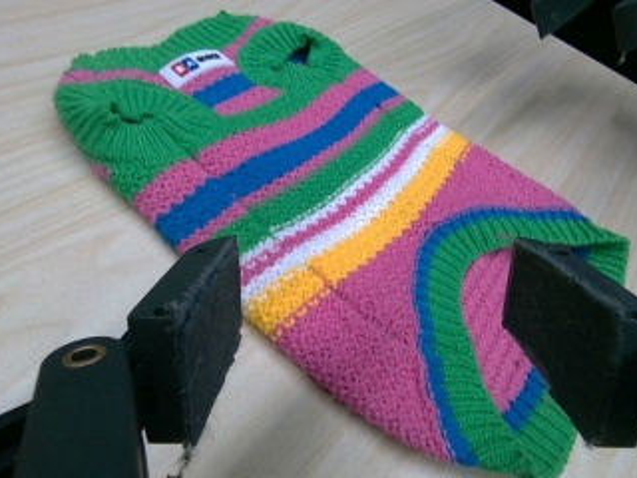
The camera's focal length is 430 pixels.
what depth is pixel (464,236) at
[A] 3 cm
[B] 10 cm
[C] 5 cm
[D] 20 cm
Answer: D
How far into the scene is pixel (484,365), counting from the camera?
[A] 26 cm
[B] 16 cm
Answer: B
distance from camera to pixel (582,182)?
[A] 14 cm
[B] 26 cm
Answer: B
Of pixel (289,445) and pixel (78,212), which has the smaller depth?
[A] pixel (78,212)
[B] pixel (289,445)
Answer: B
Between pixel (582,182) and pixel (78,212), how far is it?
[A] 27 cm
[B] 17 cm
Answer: A
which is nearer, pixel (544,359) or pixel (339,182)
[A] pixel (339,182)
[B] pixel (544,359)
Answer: B
